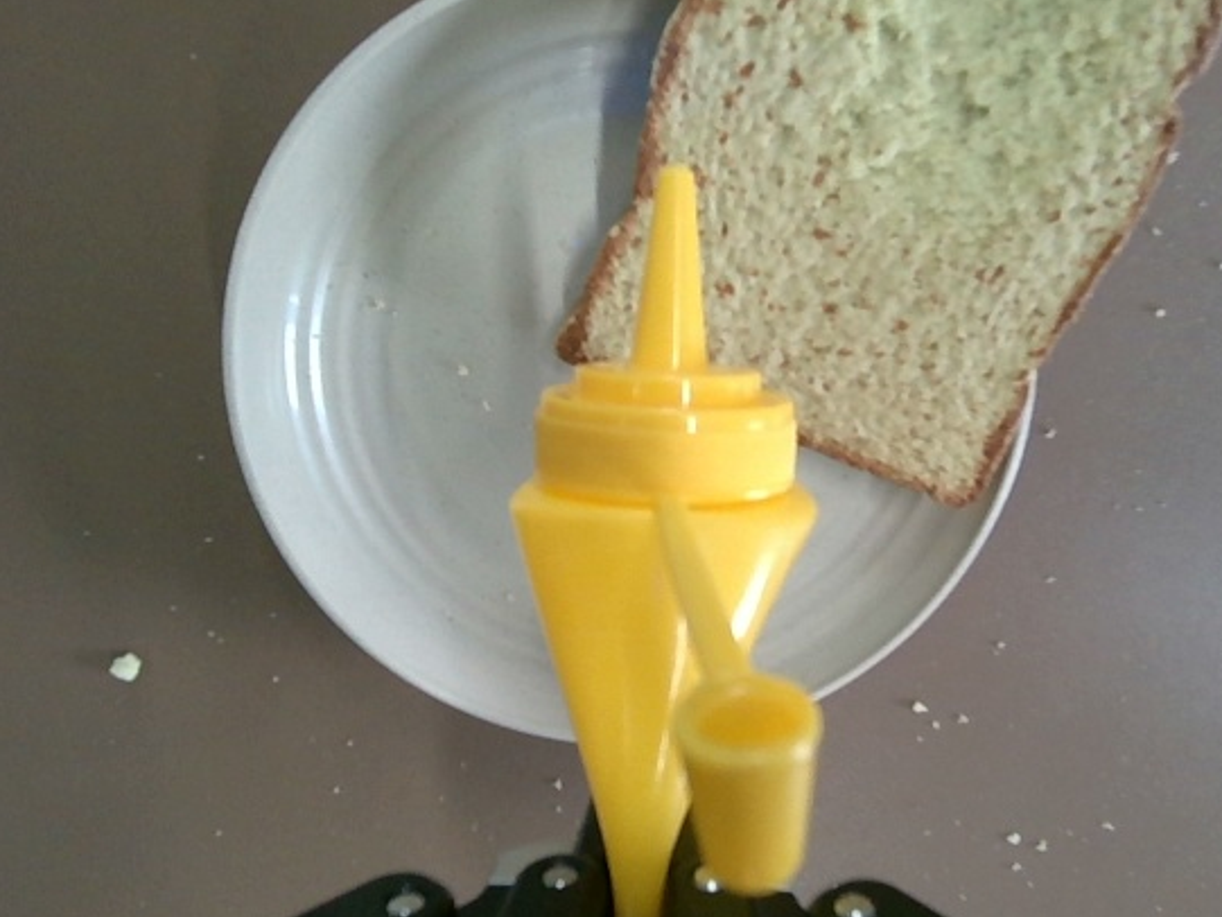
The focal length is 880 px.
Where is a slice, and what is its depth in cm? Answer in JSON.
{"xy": [927, 136], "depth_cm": 18.7}
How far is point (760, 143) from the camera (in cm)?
18.6
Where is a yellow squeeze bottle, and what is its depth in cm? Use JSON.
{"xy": [651, 430], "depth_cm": 12.1}
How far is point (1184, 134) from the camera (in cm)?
24.0
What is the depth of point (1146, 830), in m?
0.332
